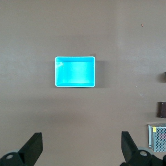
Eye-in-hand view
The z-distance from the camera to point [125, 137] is thirteen centimetres.
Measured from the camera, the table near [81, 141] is fifty-seven centimetres away.
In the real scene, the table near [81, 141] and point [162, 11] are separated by sixty-two centimetres, point to point.
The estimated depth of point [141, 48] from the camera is fifty-two centimetres.
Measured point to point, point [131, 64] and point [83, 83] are twenty-one centimetres apart.
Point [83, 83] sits fifty-six centimetres from the camera.
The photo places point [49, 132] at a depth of fifty-eight centimetres.
